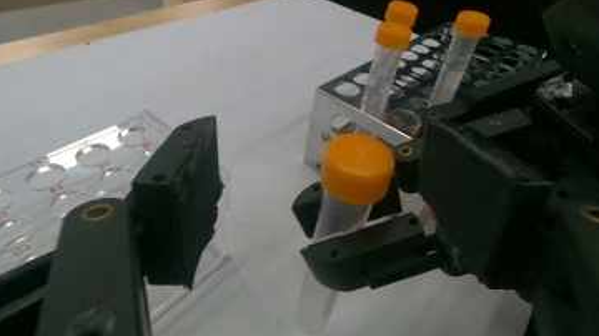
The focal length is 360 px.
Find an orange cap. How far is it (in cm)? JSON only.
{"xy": [360, 162], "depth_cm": 12.0}
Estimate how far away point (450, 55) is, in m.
0.258
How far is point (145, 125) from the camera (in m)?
0.215
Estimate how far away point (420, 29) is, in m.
1.147
